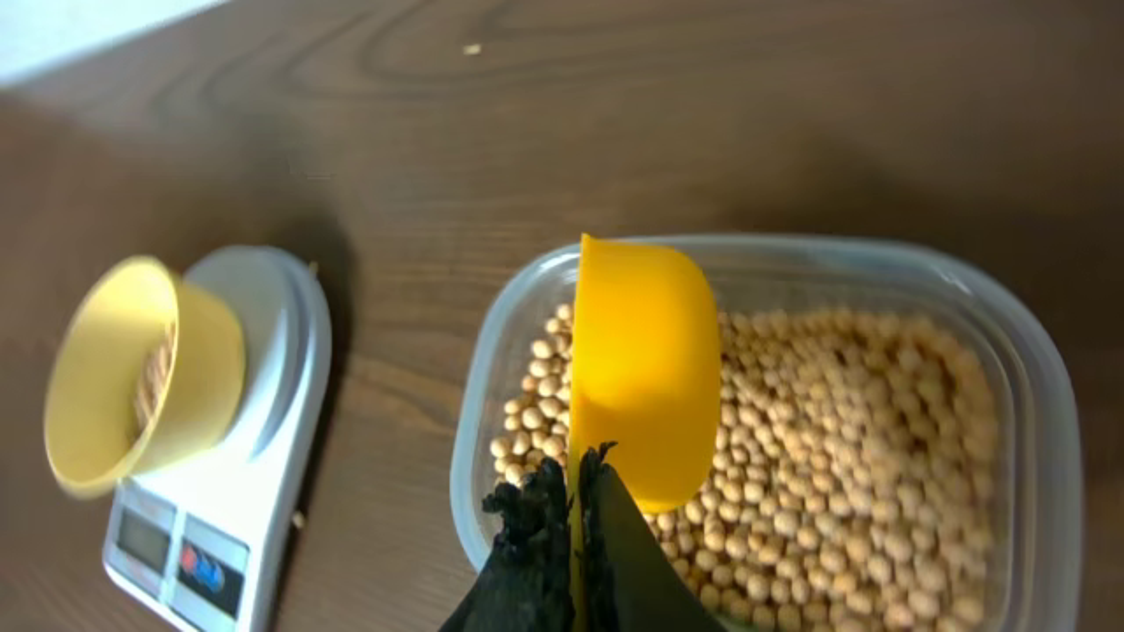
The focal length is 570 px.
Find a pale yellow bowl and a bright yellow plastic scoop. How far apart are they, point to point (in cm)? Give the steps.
Pale yellow bowl: at (143, 299), depth: about 32.8 cm
Bright yellow plastic scoop: at (645, 378), depth: about 11.8 cm
Offset in the image plane: about 25.9 cm
Depth offset = 32.8 - 11.8 = 21.0 cm
Total distance = sqrt(offset in the image plane^2 + depth offset^2) = sqrt(25.9^2 + 21.0^2) = 33.3 cm
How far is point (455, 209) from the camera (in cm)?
32.2
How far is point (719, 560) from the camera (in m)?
0.167
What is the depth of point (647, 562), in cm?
6.6
